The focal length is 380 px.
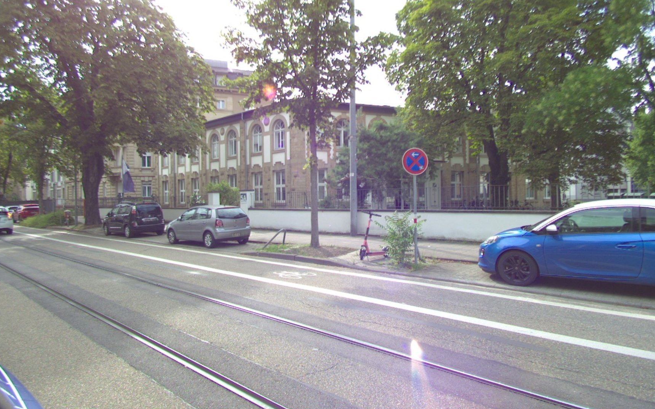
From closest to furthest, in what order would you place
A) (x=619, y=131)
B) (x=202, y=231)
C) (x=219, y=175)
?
1. (x=202, y=231)
2. (x=619, y=131)
3. (x=219, y=175)

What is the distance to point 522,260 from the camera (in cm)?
693

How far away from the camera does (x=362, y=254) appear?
9388 mm

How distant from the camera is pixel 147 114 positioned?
2024cm

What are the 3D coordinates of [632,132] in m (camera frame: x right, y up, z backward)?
(12.67, 2.93, -16.29)

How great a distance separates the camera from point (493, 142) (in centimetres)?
2259

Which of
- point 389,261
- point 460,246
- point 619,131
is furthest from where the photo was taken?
point 619,131

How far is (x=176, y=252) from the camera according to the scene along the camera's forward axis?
12.1 metres

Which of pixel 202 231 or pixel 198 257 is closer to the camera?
pixel 198 257

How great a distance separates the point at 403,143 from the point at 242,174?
13.8 m

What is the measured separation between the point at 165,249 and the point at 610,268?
11985 mm

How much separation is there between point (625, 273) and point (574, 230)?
90 cm

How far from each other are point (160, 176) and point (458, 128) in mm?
29596

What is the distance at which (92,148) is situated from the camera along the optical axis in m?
21.7

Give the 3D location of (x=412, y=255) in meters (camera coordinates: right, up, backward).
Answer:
(2.20, -1.30, -10.03)

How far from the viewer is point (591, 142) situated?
15.9 m

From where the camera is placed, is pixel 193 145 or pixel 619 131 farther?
pixel 193 145

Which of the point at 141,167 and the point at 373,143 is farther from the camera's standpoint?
the point at 141,167

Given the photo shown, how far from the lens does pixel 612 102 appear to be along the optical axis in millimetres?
14115

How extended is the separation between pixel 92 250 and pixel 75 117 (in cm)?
1234

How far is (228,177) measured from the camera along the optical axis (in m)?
30.5

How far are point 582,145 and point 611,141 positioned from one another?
1106 millimetres

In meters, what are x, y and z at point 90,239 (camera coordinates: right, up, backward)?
(-11.13, -1.59, -17.34)
